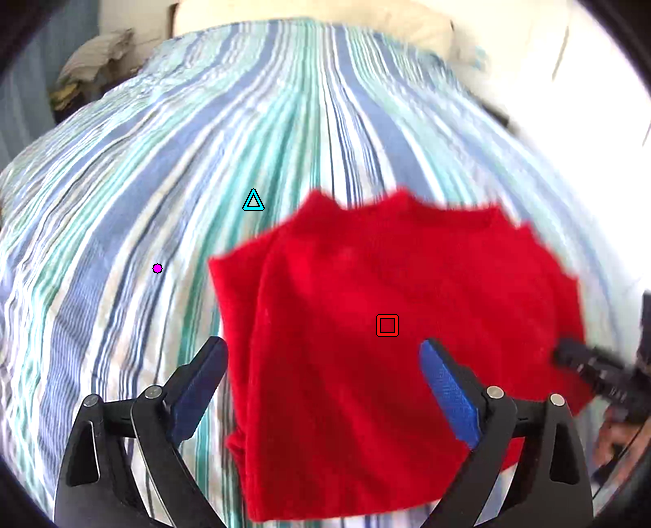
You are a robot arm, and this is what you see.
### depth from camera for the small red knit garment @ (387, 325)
14.9 cm

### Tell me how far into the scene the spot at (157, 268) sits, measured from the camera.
17.2 cm

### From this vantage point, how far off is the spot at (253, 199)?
22.6 cm

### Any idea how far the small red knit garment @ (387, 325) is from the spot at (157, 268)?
17.9 cm

